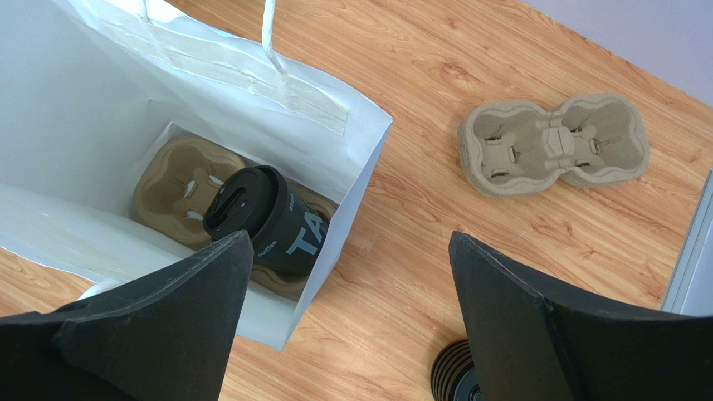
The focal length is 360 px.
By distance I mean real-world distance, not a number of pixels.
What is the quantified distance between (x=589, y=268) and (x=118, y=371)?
0.50 metres

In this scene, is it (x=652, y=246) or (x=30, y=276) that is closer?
(x=30, y=276)

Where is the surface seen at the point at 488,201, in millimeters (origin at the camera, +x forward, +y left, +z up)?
(444, -169, -3)

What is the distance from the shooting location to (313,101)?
7.75 inches

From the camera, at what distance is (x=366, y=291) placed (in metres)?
0.41

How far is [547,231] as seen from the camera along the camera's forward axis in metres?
0.44

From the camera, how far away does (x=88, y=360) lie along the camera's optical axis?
0.06m

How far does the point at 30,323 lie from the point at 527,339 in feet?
0.30

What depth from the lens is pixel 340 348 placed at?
397 millimetres

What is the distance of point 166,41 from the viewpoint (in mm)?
194

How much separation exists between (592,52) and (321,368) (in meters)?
0.55

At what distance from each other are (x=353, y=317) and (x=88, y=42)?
34.1 cm

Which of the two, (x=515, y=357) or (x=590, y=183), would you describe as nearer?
(x=515, y=357)

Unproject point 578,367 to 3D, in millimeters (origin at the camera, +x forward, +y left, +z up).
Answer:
(65, -41, -31)

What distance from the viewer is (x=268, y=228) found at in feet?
0.95

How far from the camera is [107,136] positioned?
30.1 cm

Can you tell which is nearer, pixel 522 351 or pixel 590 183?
pixel 522 351
